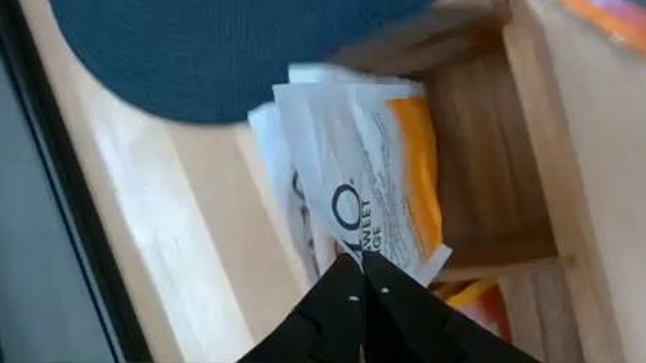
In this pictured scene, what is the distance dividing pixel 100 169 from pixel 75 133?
38 mm

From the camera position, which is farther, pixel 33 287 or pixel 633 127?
pixel 33 287

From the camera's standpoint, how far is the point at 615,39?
6.43 inches

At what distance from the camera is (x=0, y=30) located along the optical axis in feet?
1.143

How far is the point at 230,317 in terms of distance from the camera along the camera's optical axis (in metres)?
0.278

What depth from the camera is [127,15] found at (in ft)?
0.971

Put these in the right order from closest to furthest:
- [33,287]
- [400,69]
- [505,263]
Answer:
1. [505,263]
2. [400,69]
3. [33,287]

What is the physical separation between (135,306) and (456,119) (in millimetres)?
259

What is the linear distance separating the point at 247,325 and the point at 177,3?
0.193 meters

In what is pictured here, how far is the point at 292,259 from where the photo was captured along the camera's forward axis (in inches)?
9.80

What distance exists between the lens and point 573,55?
0.171 m

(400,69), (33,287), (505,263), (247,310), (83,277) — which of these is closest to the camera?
(505,263)

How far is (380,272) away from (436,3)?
14.3cm

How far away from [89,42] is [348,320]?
0.322 metres

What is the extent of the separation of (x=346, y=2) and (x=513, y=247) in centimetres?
13.1

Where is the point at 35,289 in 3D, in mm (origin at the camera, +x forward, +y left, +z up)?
(2136, 1352, -507)

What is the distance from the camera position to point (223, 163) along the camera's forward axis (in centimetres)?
26.8

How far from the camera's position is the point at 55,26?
33.9 cm

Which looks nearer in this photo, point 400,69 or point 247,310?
point 400,69

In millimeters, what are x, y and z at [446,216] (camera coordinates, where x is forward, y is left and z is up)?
(196, -52, -15)

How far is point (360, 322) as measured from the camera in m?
0.070

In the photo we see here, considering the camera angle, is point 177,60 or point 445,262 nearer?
point 445,262

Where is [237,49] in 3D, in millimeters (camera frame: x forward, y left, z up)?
(252, 46, 71)
